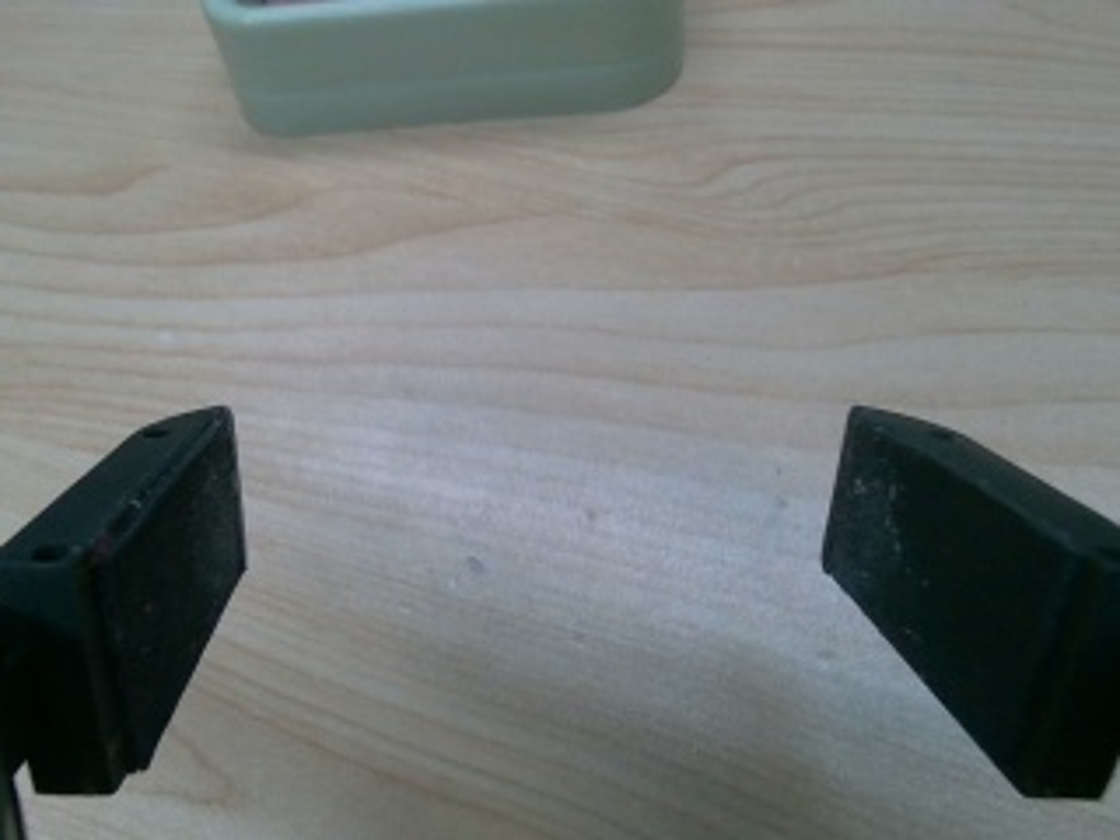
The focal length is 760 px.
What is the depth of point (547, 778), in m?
0.117
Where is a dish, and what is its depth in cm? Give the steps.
Location: (442, 57)
Endpoints: (229, 68), (680, 68)
Size in the image = 680 - 229 = 451 px
Physical size ≈ 11.6 cm
Depth = focal length · physical size / size in the image = 760 · 11.6 / 451 = 19.5 cm
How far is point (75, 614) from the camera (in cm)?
6.4
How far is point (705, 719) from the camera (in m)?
0.118
